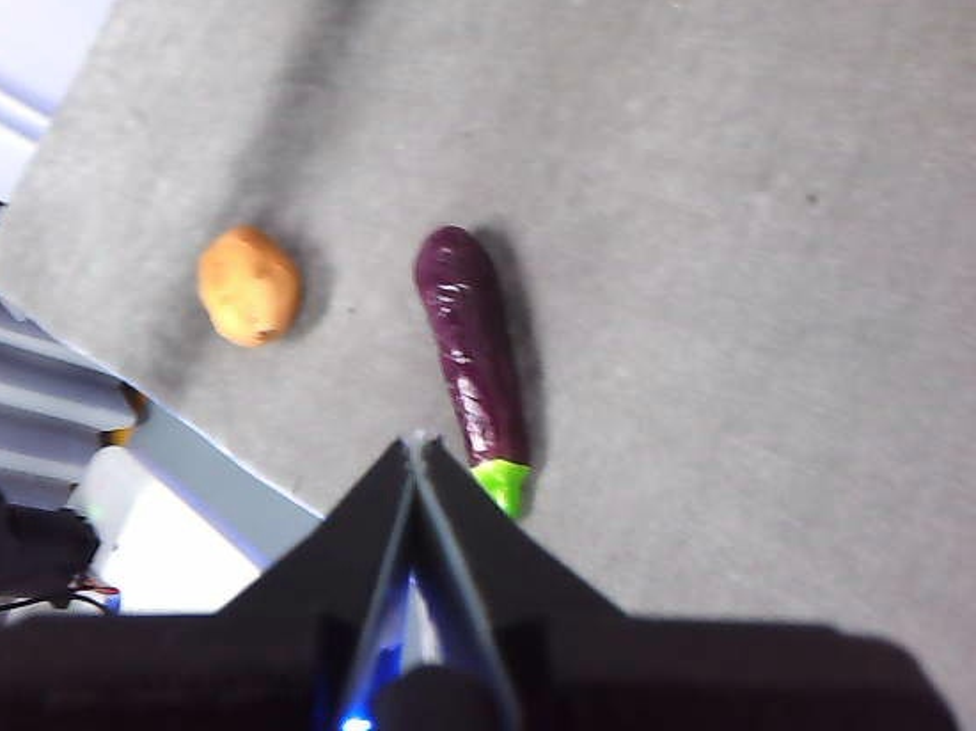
In the actual world, the table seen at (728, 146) is how far from the potato seen at (251, 284)?
[a] 18 cm
[b] 29 cm
[b] 29 cm
Let's figure out how wide the potato is.
[a] 2 cm
[b] 6 cm
[c] 3 cm
[b] 6 cm
Estimate the camera's range to the table.
[a] 70 cm
[b] 41 cm
[b] 41 cm
